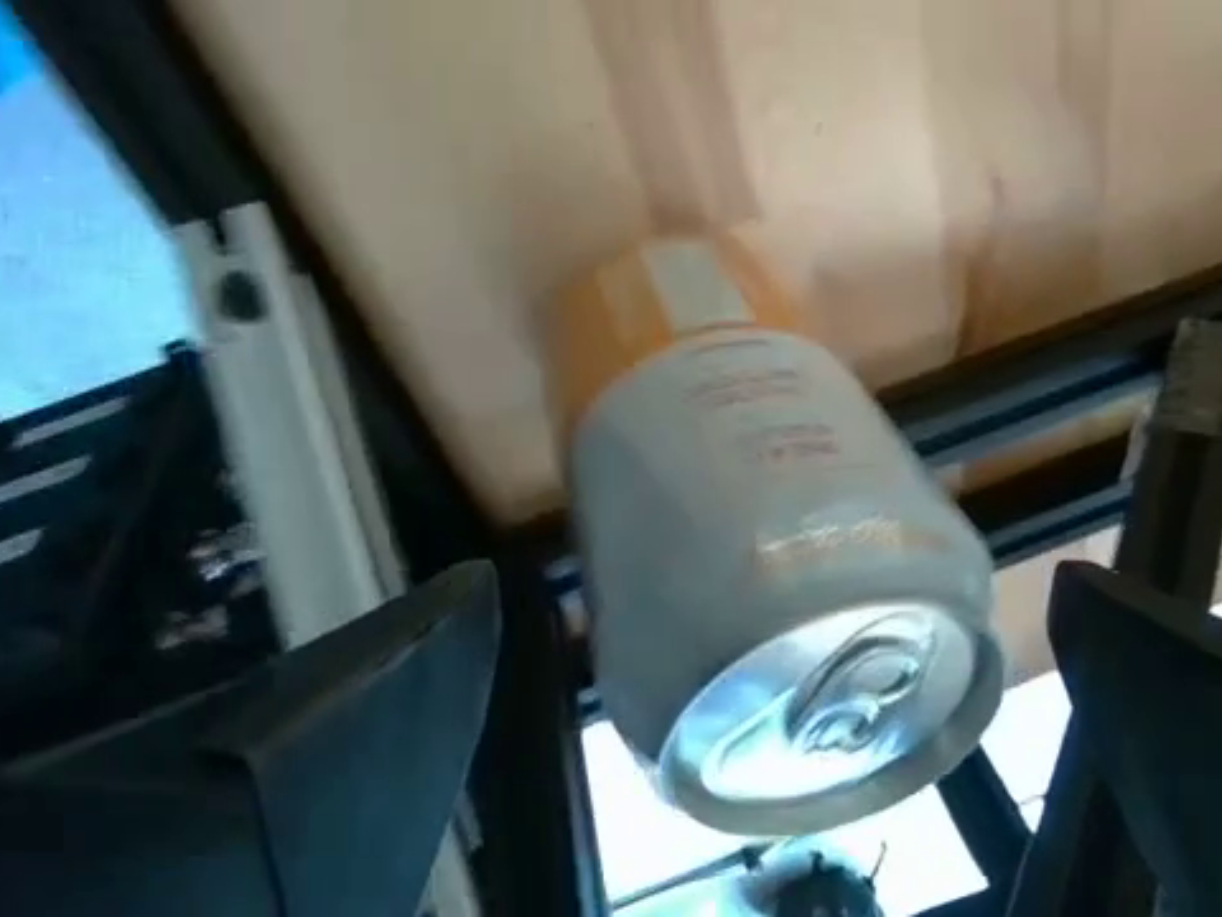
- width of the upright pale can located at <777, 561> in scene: 6.8 centimeters.
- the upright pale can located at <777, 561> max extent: 13.5 centimeters.
